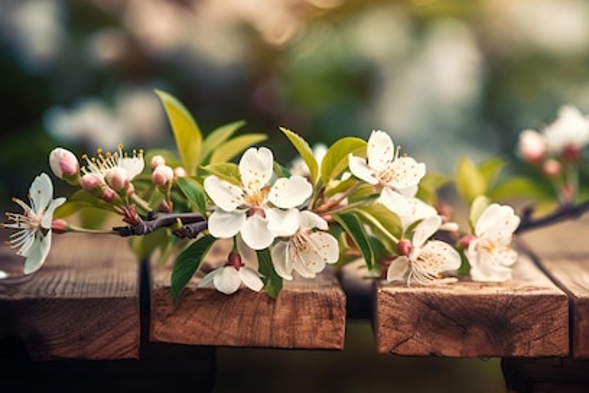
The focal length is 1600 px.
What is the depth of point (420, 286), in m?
0.602
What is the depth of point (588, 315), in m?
0.593
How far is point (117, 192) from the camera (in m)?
0.589
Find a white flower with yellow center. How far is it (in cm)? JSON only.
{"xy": [256, 201], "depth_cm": 58.5}
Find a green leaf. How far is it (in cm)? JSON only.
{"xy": [184, 132], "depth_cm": 63.5}
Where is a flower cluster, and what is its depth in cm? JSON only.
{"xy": [272, 210], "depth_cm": 58.3}
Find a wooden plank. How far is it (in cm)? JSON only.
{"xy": [474, 317], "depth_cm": 58.8}
